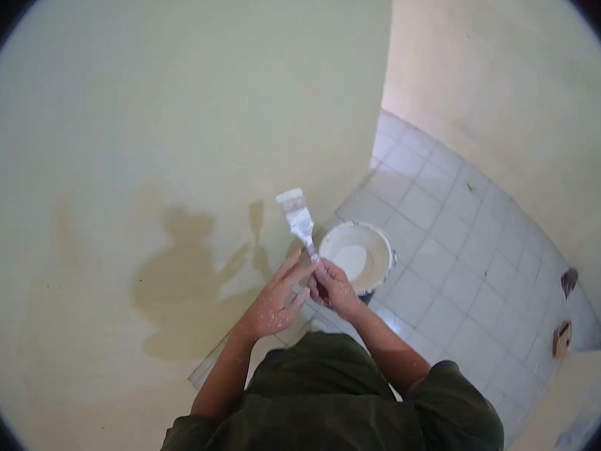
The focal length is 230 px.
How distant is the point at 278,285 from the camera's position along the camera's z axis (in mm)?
387

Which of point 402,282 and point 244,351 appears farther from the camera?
point 402,282

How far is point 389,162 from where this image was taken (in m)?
1.747

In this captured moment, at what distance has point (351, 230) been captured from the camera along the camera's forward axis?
3.110ft

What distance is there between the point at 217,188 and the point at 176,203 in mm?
153

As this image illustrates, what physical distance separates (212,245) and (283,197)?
355mm

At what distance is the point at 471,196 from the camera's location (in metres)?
1.518

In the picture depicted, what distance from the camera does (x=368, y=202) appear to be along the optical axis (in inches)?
66.09

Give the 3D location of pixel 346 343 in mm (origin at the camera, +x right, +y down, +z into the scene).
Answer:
(120, 306, 536)

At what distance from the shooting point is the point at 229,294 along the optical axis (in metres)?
0.979

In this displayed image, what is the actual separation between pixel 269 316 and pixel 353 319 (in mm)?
169

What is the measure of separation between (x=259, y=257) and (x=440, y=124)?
1.865m

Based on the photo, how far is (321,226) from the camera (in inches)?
62.56

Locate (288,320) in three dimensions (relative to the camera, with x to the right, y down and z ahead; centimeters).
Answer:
(-2.0, 15.7, 36.1)

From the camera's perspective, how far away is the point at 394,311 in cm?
135.8

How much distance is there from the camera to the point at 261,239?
1014mm

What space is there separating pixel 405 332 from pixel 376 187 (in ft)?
3.574

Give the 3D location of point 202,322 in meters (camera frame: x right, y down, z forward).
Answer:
(-0.400, 0.389, 0.817)

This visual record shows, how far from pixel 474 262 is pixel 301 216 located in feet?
5.041
